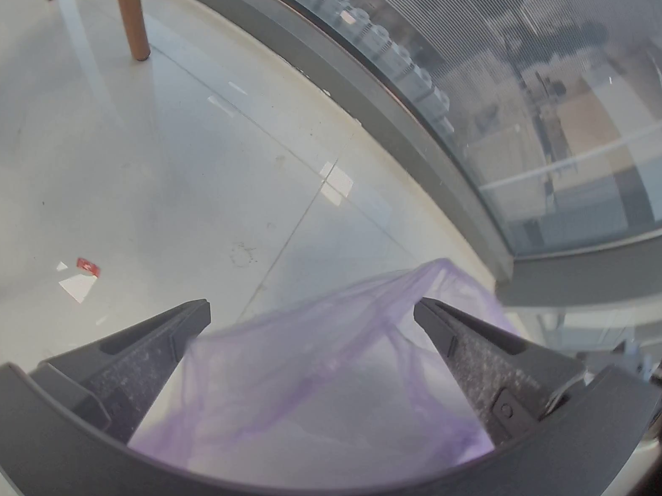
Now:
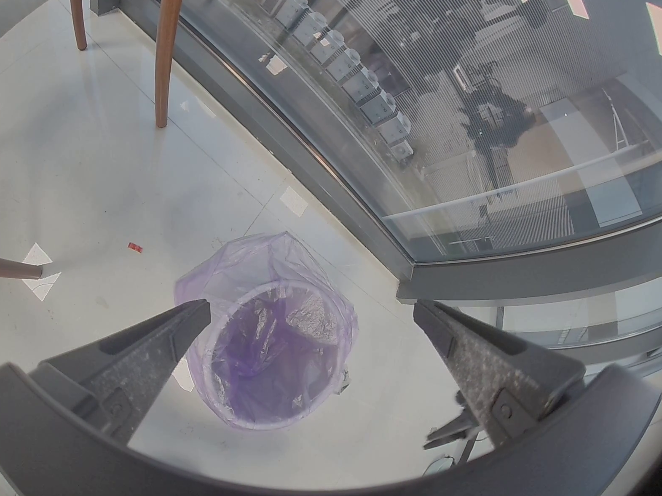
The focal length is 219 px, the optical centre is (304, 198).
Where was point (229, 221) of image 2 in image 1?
[263, 209]
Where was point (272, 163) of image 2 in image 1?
[329, 109]
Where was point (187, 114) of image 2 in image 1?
[184, 40]
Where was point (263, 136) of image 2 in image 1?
[311, 63]
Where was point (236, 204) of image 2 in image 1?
[274, 176]
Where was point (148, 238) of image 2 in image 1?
[111, 250]
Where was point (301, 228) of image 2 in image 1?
[384, 215]
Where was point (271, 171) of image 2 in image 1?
[329, 122]
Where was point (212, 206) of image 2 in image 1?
[229, 181]
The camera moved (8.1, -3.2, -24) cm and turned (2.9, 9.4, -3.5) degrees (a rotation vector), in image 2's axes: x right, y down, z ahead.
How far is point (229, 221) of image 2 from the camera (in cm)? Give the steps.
Match in image 1: (263, 209)
Lens distortion: small
With the camera's turn undone = (263, 209) rotated by (-2.9, -9.4, 3.5) degrees = (223, 217)
Shift in x = 223 - 229 = -6 px, too small to triangulate
Depth by eye ≈ 49.5 cm
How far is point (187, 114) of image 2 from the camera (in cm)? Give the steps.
Match in image 1: (184, 40)
Lens distortion: too large to triangulate
Depth by eye ≈ 48.2 cm
